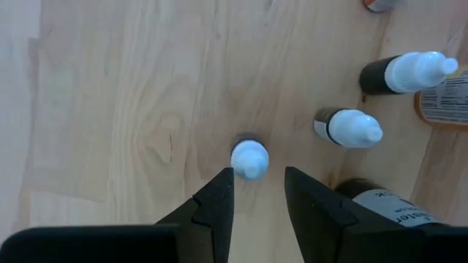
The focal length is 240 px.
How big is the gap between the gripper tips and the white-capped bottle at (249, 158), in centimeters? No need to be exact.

1 cm.

